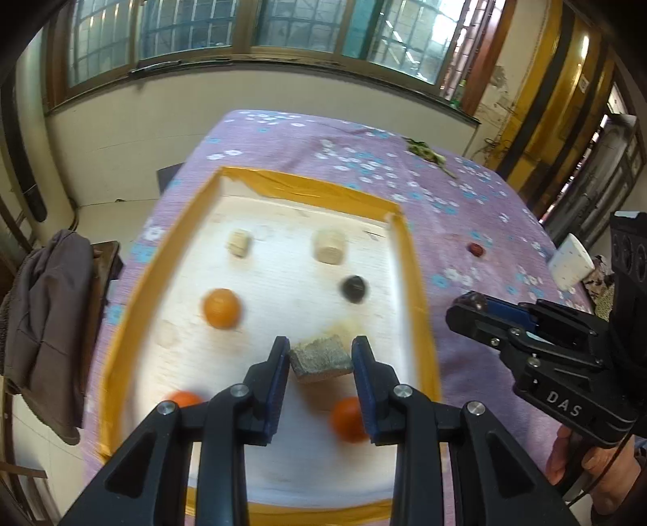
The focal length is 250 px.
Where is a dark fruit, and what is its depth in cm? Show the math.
Location: (354, 287)
Edge pixels: (341, 282), (365, 295)
Apparent span = sqrt((365 - 341)**2 + (295 - 282)**2) = 27 px
True span ~ 2.6 cm
Depth = focal length * true span / apparent span = 250 * 2.6 / 27 = 24.1 cm
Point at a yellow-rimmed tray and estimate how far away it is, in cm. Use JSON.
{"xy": [409, 258], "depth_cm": 24.8}
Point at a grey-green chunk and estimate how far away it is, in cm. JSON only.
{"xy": [322, 360], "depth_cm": 10.2}
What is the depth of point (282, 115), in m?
0.52
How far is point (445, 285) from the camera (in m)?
0.28
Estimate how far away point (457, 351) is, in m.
0.23
